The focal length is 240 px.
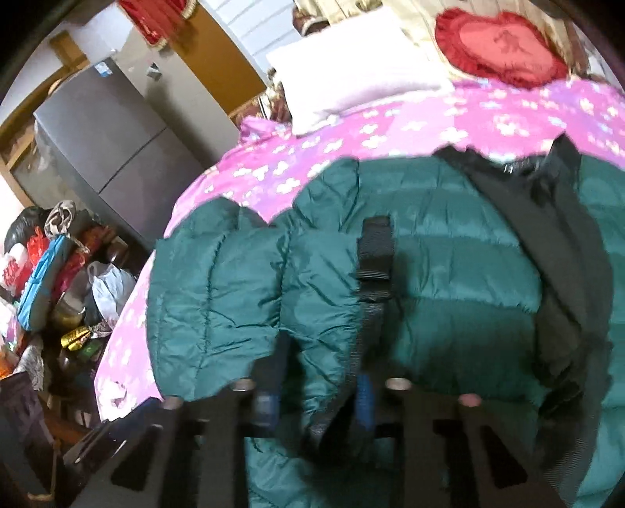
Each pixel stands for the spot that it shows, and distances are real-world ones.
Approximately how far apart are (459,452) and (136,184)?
4.395 ft

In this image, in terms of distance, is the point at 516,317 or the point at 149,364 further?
the point at 149,364

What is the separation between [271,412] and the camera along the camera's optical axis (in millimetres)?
68

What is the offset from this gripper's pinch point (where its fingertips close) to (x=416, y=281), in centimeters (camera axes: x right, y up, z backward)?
(6.0, 3.4, -0.7)

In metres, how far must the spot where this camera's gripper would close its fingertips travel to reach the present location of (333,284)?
0.034

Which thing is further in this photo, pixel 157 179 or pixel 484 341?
pixel 157 179

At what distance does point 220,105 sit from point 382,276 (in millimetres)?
1435

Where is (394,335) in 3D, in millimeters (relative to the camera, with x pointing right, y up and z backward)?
(43, -31, -124)

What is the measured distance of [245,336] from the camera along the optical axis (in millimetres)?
128

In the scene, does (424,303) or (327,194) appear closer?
(424,303)

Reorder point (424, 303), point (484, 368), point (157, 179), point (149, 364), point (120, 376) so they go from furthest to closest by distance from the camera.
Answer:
point (157, 179), point (120, 376), point (149, 364), point (424, 303), point (484, 368)

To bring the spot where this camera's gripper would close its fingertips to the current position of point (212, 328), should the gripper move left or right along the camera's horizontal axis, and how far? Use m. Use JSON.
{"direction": "left", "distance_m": 0.062}

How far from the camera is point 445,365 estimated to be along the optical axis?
0.332 feet

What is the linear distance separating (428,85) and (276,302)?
1.989 ft

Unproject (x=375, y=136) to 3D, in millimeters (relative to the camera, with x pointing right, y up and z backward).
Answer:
(99, 230, -337)

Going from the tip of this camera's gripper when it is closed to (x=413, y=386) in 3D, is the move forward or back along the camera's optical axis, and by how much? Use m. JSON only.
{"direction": "back", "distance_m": 0.055}

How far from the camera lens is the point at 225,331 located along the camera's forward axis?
130 millimetres

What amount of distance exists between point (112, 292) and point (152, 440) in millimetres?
1210

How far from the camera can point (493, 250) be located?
123 millimetres

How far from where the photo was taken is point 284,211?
259mm

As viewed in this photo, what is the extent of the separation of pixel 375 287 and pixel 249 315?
2.78 inches

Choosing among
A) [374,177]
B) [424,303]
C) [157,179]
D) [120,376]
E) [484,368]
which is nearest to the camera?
[484,368]

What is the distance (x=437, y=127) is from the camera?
0.276m

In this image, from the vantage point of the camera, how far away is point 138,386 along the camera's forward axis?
0.267 meters

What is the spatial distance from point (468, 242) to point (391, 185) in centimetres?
9.3

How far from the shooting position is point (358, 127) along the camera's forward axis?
396 millimetres

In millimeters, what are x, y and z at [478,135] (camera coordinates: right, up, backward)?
(218, 188, -224)
